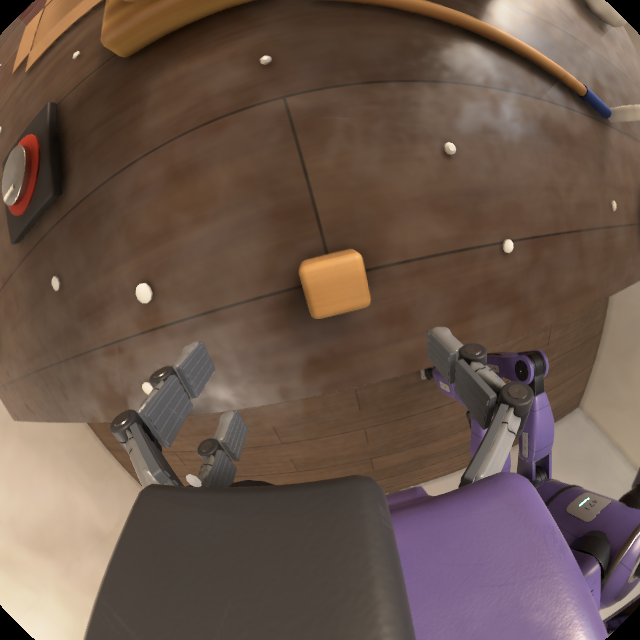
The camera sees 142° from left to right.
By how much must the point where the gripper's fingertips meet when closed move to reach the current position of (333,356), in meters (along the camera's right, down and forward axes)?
(0.009, 0.000, 0.057)

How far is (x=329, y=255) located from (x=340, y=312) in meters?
0.038

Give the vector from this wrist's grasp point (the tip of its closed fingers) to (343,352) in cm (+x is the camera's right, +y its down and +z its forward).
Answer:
(1.7, -0.4, 5.5)

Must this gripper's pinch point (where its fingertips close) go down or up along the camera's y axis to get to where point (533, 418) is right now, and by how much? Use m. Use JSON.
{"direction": "down", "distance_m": 0.265}

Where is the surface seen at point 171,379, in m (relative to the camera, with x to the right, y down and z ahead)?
(-0.069, 0.028, 0.105)

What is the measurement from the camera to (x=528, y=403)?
0.071m

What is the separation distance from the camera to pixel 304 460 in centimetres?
133.4

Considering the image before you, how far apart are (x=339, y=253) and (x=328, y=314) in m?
0.040

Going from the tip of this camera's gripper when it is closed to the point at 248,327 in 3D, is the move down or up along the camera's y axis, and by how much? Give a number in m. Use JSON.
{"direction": "up", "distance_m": 0.024}

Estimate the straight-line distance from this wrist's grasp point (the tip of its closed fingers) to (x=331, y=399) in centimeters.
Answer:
106.4

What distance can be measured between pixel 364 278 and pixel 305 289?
1.47 inches

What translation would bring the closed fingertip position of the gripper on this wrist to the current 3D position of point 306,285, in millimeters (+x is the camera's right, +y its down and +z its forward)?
(-11, -51, 6)

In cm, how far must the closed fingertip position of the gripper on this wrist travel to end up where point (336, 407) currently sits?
110.0

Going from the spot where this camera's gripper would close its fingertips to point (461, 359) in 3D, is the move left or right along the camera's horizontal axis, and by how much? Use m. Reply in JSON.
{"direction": "right", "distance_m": 0.065}

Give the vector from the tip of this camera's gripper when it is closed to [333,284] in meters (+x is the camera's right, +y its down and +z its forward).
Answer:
(0.006, -0.052, 0.006)

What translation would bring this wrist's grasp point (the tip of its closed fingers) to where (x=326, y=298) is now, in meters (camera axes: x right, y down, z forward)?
(0.002, -0.043, 0.009)

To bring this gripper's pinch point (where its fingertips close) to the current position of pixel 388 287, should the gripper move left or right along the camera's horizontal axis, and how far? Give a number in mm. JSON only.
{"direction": "right", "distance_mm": 49}

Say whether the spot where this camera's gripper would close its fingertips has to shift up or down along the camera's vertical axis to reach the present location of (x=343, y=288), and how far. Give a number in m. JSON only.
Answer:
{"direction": "up", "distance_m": 0.049}

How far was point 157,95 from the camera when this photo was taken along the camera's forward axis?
0.119m

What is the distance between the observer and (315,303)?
0.530 ft
